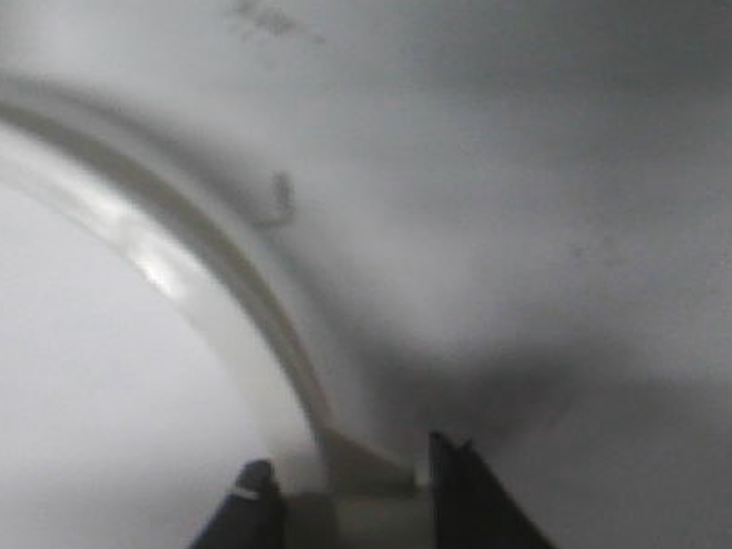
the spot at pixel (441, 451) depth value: 11.5 centimetres
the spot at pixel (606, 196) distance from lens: 12.9 centimetres
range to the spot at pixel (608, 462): 13.8 centimetres
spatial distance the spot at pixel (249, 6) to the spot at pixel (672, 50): 5.8 centimetres
